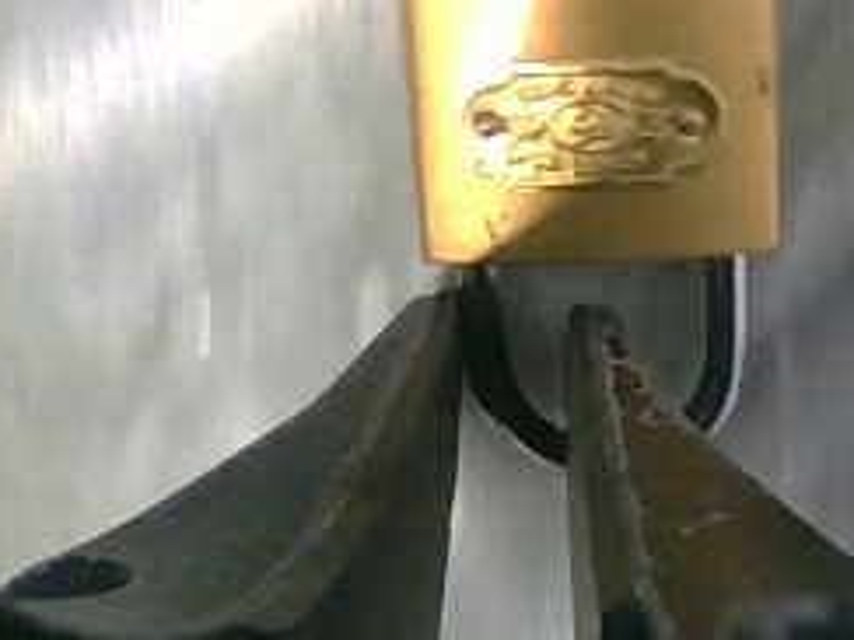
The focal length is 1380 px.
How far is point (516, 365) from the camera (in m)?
0.15
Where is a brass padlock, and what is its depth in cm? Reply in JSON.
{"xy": [593, 92], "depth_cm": 13.7}
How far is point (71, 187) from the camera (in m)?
0.15
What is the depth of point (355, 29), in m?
0.15
